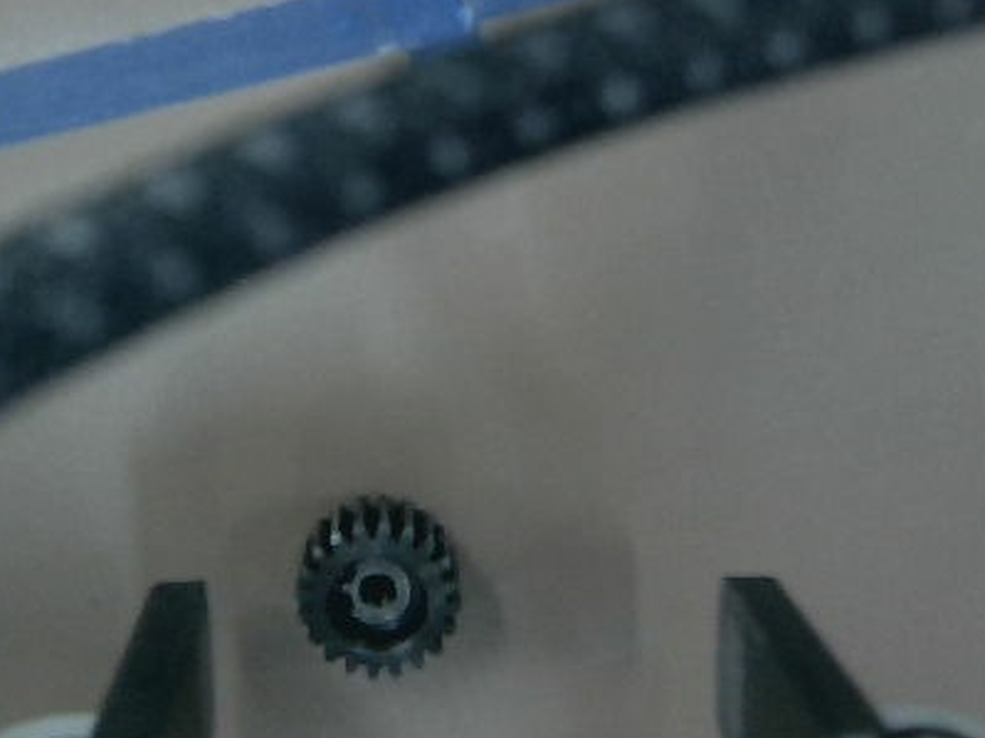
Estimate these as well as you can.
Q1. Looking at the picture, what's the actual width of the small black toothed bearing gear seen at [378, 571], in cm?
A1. 2.1 centimeters

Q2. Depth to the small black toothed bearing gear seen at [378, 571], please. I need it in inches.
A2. 6.0 inches

